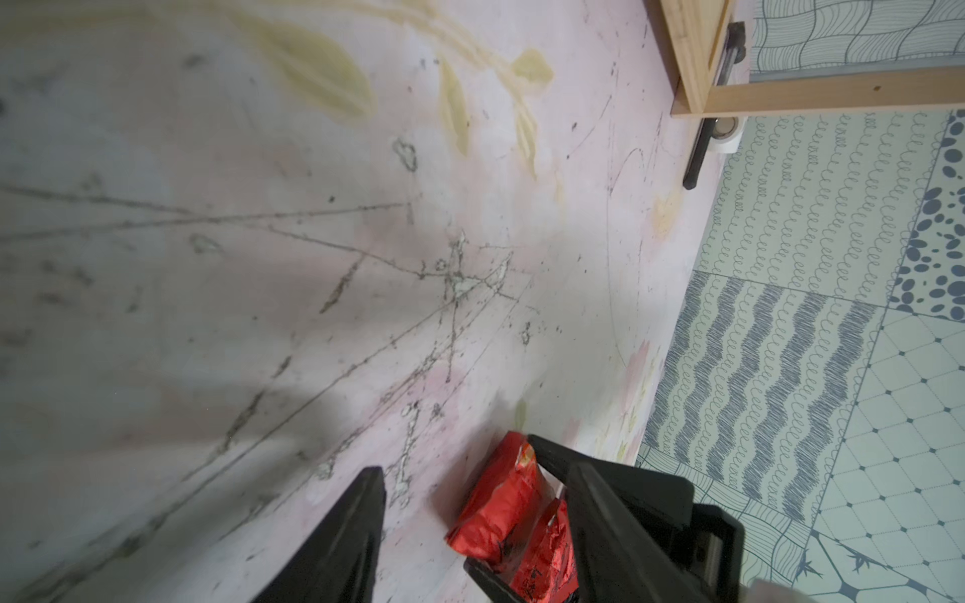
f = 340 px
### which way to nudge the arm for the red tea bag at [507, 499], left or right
right

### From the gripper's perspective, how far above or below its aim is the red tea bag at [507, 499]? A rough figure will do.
6 centimetres down

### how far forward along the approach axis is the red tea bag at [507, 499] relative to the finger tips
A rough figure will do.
4 centimetres

